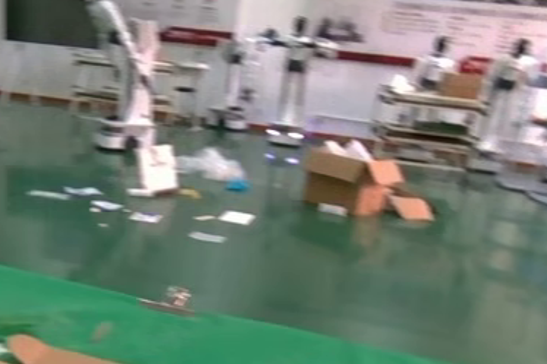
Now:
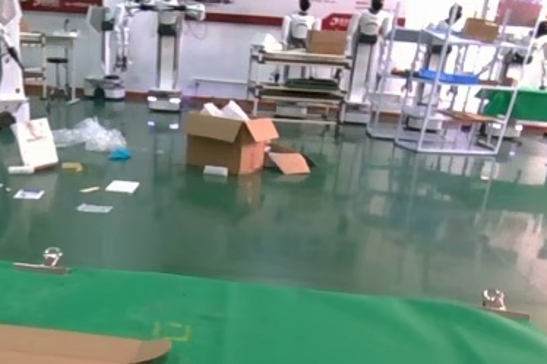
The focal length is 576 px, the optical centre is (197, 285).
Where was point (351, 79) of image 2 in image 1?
[485, 125]
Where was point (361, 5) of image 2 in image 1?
[502, 49]
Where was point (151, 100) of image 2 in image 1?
[271, 133]
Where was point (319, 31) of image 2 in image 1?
[453, 74]
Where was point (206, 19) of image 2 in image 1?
[336, 57]
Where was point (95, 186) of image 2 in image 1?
[210, 214]
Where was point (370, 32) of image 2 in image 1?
[510, 78]
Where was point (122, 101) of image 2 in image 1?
[243, 132]
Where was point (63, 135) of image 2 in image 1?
[183, 161]
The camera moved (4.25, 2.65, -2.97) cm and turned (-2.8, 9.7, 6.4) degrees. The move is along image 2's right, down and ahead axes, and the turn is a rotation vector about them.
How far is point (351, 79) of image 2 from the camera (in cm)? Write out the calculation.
In image 1: (485, 125)
Lens distortion: small
Without the rotation = (485, 125) rotated by (2.8, -9.7, -6.4) degrees = (356, 81)
Shift in x = 356 - 351 = 5 px, too small to triangulate
Depth by eye: about 548.6 cm
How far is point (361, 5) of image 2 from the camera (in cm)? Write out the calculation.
In image 1: (502, 49)
Lens distortion: small
Without the rotation = (502, 49) rotated by (2.8, -9.7, -6.4) degrees = (364, 7)
Shift in x = 364 - 361 = 3 px, too small to triangulate
Depth by eye: about 543.5 cm
